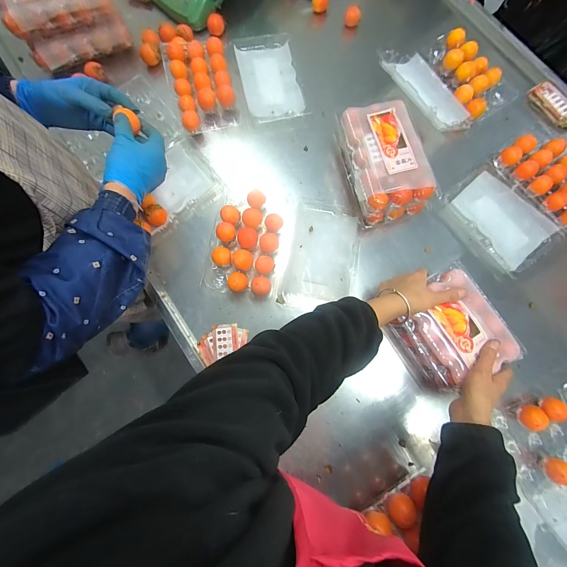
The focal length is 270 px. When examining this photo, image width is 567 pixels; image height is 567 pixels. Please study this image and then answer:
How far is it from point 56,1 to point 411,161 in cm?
81.1

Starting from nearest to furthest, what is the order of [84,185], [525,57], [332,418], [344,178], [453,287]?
[84,185] < [453,287] < [332,418] < [344,178] < [525,57]

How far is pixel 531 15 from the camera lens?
88.6cm

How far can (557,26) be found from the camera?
95.4 centimetres

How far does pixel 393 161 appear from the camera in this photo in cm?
51.4

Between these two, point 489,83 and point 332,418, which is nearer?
point 332,418

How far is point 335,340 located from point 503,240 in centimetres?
50.4

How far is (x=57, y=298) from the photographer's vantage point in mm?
304

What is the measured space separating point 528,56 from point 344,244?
2.261 ft

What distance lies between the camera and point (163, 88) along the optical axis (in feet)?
2.057

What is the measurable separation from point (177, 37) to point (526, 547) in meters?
1.091

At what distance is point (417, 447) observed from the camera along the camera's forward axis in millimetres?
526

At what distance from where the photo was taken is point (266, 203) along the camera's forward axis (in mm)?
616

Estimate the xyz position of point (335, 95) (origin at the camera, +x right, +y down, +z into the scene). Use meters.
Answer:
(0.129, -0.469, 0.679)

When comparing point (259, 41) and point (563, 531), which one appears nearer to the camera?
point (563, 531)

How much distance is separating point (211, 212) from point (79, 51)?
0.497 meters

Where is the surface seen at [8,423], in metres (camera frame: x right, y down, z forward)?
(-1.190, 0.605, 1.176)

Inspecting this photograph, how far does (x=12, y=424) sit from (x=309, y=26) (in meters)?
1.877

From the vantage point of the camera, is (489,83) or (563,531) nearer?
(563,531)

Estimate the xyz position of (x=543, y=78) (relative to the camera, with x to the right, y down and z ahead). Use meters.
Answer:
(0.637, -0.504, 0.668)

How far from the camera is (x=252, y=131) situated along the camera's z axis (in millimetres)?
652

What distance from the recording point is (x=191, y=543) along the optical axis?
0.407 feet

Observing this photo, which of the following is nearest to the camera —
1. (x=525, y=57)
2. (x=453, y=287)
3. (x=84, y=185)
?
(x=84, y=185)
